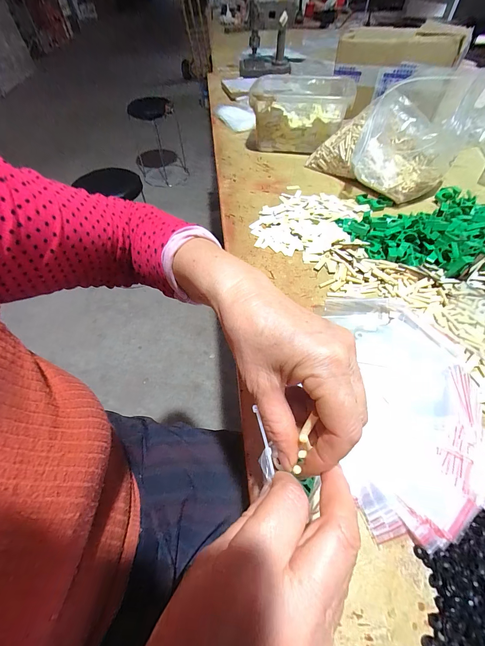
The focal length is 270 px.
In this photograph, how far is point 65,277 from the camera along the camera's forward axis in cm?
26.7

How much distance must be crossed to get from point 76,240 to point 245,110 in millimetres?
797

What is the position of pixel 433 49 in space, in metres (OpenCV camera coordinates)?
(0.484, -0.691, 0.690)

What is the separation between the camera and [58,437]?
21.4cm

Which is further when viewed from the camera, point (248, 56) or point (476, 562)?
point (248, 56)

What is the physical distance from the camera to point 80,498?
0.717 ft

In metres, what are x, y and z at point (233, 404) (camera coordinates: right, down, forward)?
(-0.035, 0.307, 1.031)

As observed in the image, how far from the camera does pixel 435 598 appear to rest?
8.50 inches

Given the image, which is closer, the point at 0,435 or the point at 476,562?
the point at 0,435

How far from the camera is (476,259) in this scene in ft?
1.318

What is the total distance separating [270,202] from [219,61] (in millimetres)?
1325

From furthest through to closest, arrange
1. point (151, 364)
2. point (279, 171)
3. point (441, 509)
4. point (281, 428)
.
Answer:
point (151, 364)
point (279, 171)
point (441, 509)
point (281, 428)

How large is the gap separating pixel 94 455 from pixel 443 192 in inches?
28.34

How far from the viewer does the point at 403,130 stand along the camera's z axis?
0.580 meters

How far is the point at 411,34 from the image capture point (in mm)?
699

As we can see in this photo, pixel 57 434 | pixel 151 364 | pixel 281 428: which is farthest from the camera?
pixel 151 364

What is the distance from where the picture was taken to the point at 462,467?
0.254 m

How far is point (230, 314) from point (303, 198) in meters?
0.482

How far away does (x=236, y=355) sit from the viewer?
183mm

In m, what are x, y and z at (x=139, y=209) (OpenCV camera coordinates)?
(-0.114, -0.126, 0.303)

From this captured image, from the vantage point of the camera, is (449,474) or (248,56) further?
(248,56)

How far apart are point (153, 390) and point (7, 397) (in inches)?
36.67

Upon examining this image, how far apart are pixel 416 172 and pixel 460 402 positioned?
0.499m
